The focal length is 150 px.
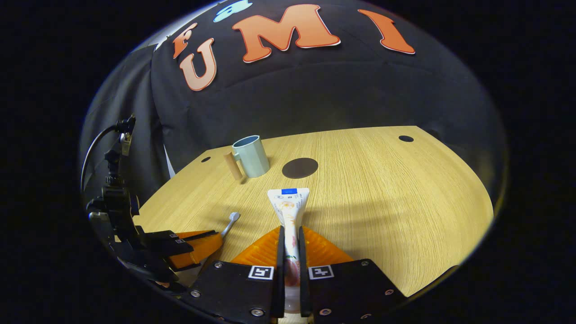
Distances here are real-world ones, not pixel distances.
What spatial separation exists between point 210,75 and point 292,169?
59.2 centimetres

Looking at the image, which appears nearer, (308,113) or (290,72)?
(290,72)

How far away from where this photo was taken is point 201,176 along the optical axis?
45.4 cm

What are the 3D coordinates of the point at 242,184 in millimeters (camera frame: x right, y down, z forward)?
(-120, 50, 349)

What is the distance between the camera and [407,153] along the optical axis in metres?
0.282

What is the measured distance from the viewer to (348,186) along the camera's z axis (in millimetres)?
254

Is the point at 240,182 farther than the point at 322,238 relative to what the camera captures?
Yes

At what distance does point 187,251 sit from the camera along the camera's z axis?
108 mm

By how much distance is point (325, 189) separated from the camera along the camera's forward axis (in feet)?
0.868

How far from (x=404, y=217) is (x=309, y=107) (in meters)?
0.474

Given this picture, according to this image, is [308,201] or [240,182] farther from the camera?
[240,182]

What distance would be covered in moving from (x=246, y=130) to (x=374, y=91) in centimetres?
55.7

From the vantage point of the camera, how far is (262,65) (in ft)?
1.268

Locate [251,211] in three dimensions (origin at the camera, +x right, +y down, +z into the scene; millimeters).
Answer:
(-74, 97, 256)

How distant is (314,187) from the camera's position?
0.277 meters

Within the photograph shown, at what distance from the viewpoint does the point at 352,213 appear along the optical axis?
19.9 cm

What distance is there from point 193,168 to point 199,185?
21.5cm

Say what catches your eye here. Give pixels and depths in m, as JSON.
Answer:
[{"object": "toothpaste", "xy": [289, 211], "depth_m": 0.142}]
